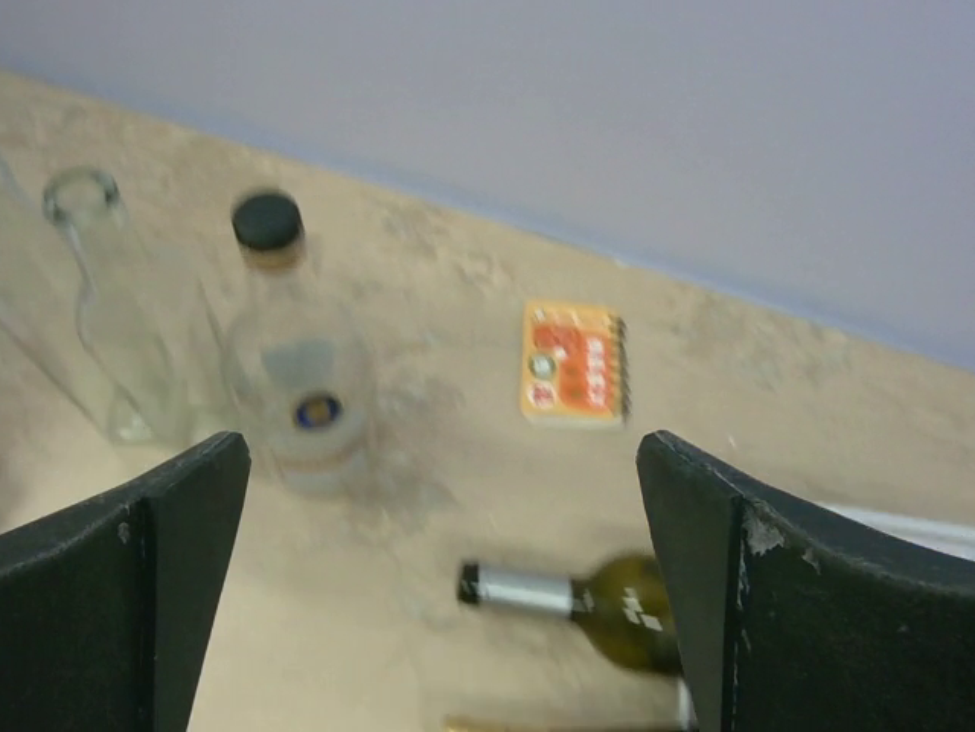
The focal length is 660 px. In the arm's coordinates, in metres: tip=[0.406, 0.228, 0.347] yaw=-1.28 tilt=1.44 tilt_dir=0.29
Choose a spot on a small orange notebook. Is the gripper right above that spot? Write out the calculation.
Small orange notebook: pixel (573, 395)
Spot straight below the gripper: (408, 659)
Gap right in the picture ~ 0.124 m
Gap up in the picture ~ 0.194 m
Picture right, in the arm's axes = (cos(yaw), sin(yaw)) = (cos(-1.28), sin(-1.28)) = (0.287, -0.958)
Picture up, in the arm's axes = (-sin(yaw), cos(yaw)) = (0.958, 0.287)
Move = gap right * picture right + gap up * picture up = 0.124 * (0.287, -0.958) + 0.194 * (0.958, 0.287) = (0.221, -0.063) m
Goal = tip + move = (0.406, 0.228) + (0.221, -0.063) = (0.627, 0.165) m
Length of the move = sqrt(0.221**2 + (-0.063)**2) = 0.230 m
Lined up (within 0.02 m)? 0.230 >= 0.02, so no
